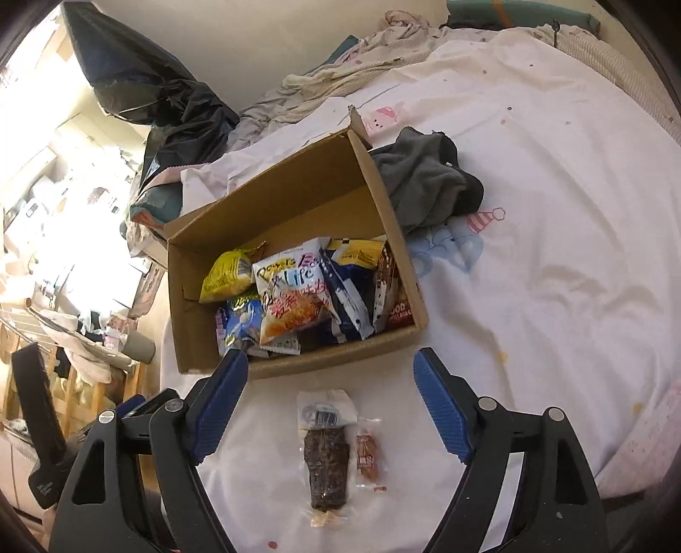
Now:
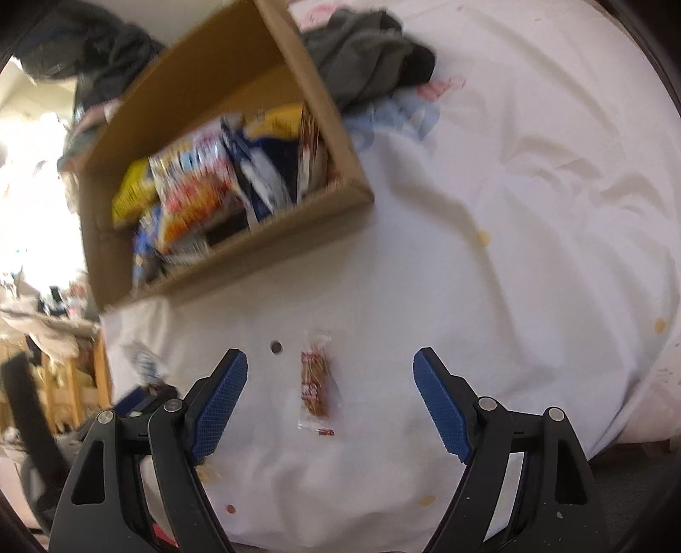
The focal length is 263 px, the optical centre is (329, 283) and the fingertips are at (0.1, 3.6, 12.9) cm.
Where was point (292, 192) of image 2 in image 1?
[370, 312]
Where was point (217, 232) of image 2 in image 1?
[306, 332]
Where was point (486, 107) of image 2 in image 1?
[520, 237]
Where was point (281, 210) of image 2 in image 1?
[364, 331]
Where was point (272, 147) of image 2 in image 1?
[357, 274]
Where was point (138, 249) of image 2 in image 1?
[230, 329]
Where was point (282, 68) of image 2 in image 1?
[361, 192]
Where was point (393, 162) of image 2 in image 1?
[444, 292]
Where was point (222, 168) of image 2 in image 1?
[322, 290]
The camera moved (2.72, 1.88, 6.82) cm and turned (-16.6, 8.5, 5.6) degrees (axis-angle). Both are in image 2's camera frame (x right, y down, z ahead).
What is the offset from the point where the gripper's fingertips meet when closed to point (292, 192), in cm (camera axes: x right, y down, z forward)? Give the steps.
Match in image 1: (370, 312)
Lens distortion: too large to triangulate
Depth by eye ≈ 17.2 cm
Right of the camera ≈ -2.5 cm
Down from the camera ≈ -6.2 cm
From the fingertips = (right, down, depth) − fingertips = (-2.5, -6.2, 17.2) − (0.1, 3.6, 12.9) = (-2.6, -9.8, 4.3) cm
Between the fingers? no
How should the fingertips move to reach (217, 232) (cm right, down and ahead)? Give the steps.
Match in image 1: (306, 332)
Lens distortion: too large to triangulate
Depth by eye ≈ 19.3 cm
Right of the camera ≈ -8.9 cm
Down from the camera ≈ -4.0 cm
From the fingertips = (right, down, depth) − fingertips = (-8.9, -4.0, 19.3) − (0.1, 3.6, 12.9) = (-9.0, -7.6, 6.4) cm
Between the fingers? no
